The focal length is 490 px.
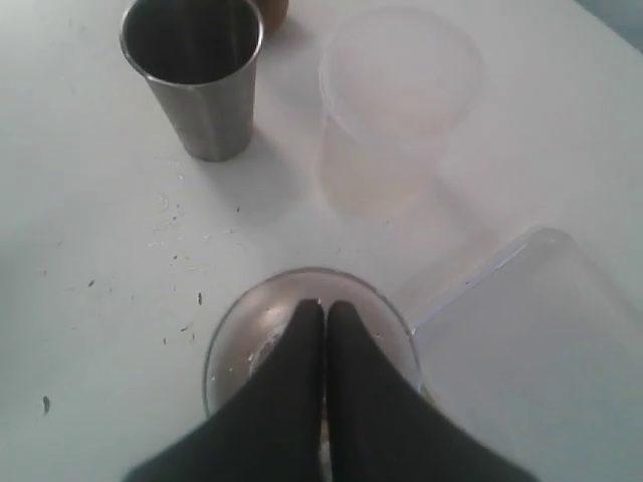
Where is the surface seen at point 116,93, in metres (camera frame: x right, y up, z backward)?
(-0.178, 0.109, -0.436)

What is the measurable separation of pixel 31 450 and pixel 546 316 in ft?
1.201

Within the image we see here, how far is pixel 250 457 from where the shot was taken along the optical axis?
0.059 meters

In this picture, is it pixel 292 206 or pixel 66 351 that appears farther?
pixel 292 206

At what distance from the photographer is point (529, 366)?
35.8 centimetres

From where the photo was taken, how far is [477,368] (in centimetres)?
35.5

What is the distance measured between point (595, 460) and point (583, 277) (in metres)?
0.129

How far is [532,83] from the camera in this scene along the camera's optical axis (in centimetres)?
46.5

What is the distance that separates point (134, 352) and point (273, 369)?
0.297m

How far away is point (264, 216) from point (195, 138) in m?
0.080

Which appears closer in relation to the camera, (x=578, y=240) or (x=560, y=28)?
(x=578, y=240)

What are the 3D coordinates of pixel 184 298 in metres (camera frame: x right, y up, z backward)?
(-0.100, -0.059, -0.365)

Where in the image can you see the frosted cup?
(397,100)

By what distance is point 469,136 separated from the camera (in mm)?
438

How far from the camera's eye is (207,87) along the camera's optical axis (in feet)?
0.971

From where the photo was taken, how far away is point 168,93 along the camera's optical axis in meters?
0.302

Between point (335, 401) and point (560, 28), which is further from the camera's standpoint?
point (560, 28)

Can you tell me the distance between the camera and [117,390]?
0.338 m
